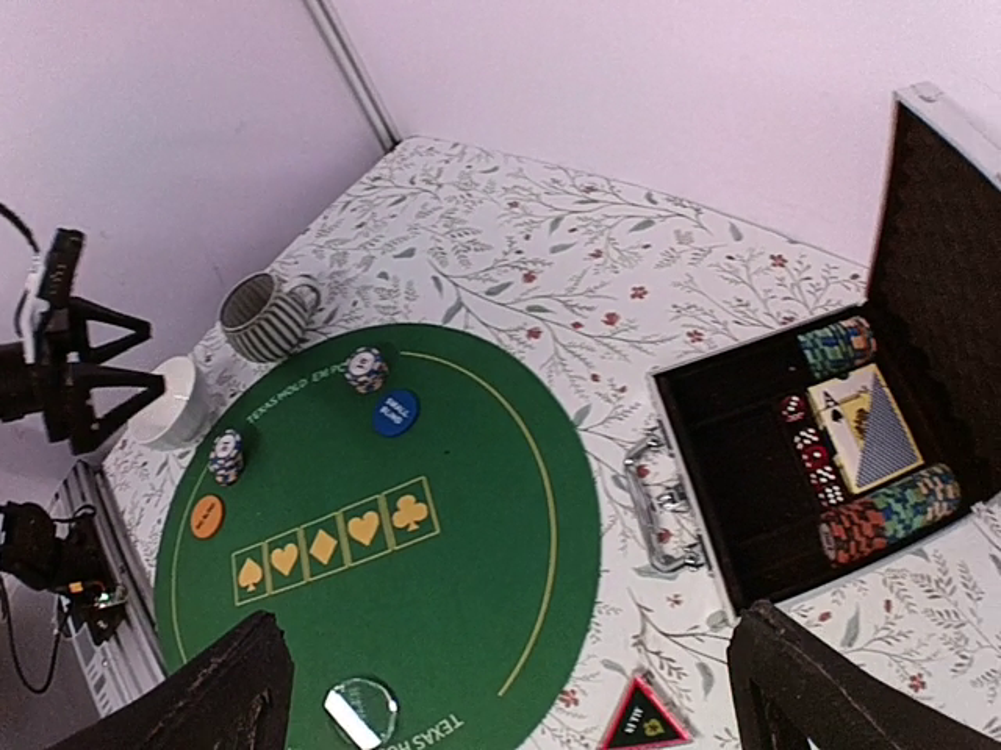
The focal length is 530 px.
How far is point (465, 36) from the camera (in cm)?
54.2
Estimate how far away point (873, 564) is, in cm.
30.4
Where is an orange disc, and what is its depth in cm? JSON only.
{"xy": [210, 511], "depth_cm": 50.1}
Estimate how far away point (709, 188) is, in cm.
50.7
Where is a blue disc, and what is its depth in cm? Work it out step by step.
Location: (394, 414)
Edges: (377, 432), (414, 395)
Size in pixels = √((414 − 377)² + (432 − 395)²) = 52 px
Actual size ≈ 4.9 cm
Distance = focal length × actual size ÷ size in pixels = 530 × 4.9 ÷ 52 = 49.9 cm
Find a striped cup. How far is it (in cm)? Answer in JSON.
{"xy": [266, 313], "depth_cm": 53.9}
